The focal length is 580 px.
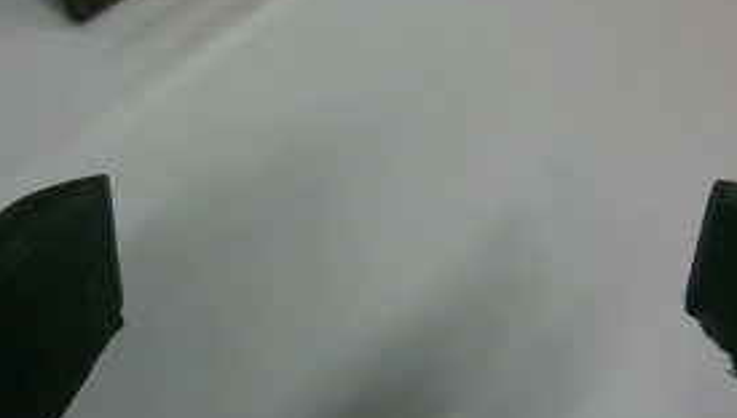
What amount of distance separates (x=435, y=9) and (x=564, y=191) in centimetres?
8.5

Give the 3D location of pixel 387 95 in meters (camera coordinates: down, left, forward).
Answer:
(-0.039, -0.006, 0.198)

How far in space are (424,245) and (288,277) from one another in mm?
41

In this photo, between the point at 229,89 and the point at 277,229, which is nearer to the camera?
the point at 277,229

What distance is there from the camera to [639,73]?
0.212 meters

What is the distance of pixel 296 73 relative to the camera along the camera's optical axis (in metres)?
0.198

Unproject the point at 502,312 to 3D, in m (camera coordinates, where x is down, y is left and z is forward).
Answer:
(0.029, -0.038, 0.167)

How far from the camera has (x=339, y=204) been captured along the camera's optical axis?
17.8cm

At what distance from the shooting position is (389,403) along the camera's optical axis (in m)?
0.154

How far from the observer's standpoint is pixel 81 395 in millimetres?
147

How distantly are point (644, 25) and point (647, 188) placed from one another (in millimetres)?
74

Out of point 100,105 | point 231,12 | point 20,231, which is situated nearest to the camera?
point 20,231

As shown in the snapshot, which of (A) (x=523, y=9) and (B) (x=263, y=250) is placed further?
(A) (x=523, y=9)

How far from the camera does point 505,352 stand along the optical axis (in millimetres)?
163

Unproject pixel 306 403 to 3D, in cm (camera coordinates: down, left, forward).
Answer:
(5.0, 1.6, 15.2)

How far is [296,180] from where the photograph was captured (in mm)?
180

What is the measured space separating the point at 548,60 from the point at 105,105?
15.4 centimetres

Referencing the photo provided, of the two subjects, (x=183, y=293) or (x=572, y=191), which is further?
(x=572, y=191)

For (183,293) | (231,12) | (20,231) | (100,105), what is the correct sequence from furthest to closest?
1. (231,12)
2. (100,105)
3. (183,293)
4. (20,231)

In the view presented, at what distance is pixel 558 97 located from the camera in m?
0.204

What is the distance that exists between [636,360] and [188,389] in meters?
0.121

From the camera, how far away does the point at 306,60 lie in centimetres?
20.1
